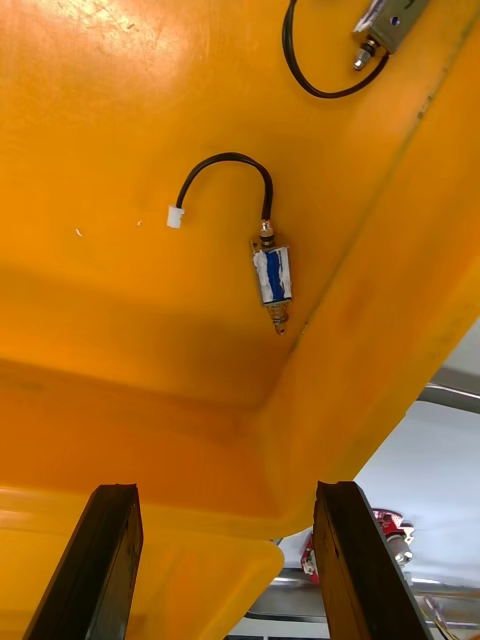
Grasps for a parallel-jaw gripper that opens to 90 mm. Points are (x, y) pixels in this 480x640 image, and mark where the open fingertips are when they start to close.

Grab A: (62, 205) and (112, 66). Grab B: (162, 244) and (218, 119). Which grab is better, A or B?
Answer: B

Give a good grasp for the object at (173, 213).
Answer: [[157, 160], [216, 204]]

